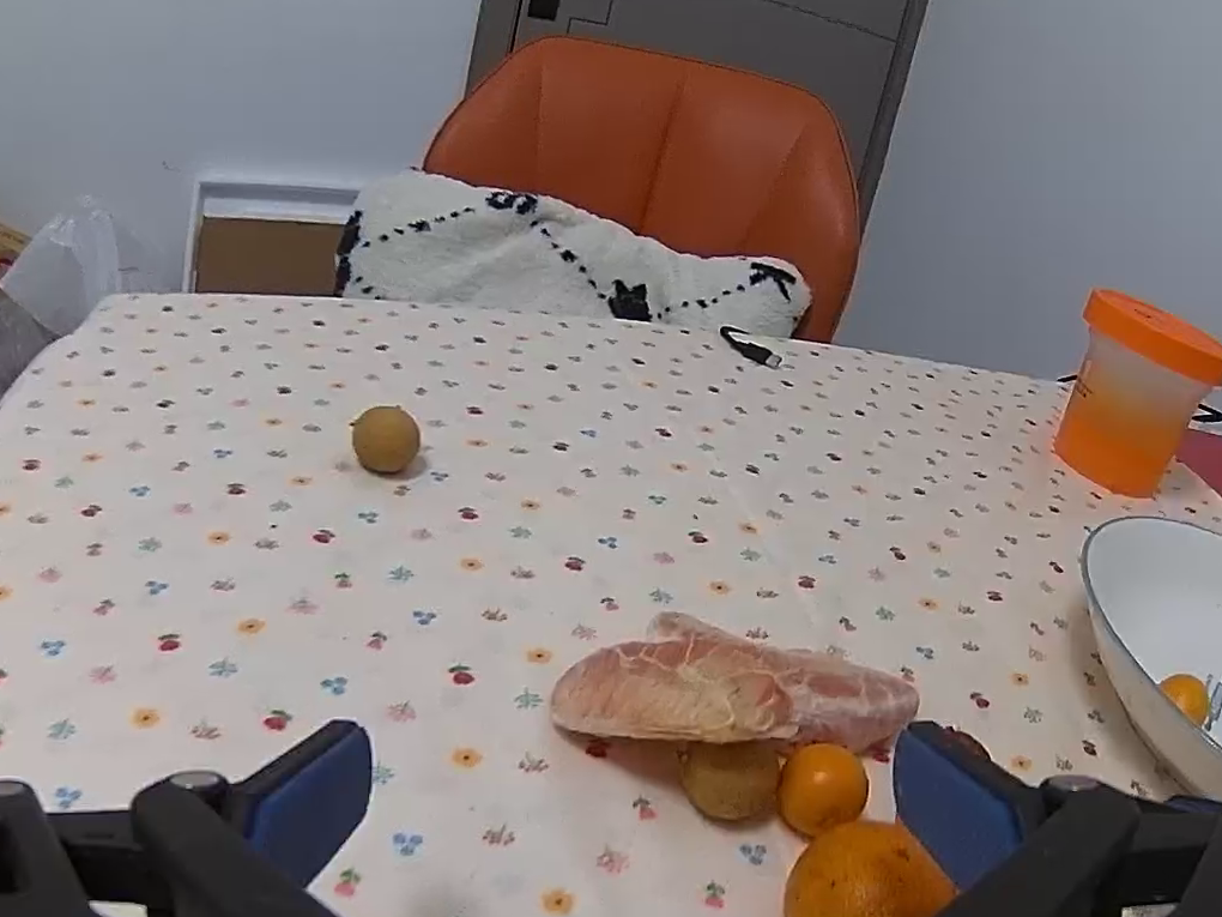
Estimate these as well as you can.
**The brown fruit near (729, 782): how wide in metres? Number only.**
0.025

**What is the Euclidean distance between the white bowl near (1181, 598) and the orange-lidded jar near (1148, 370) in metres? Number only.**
0.162

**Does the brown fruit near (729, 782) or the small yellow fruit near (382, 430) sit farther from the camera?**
small yellow fruit

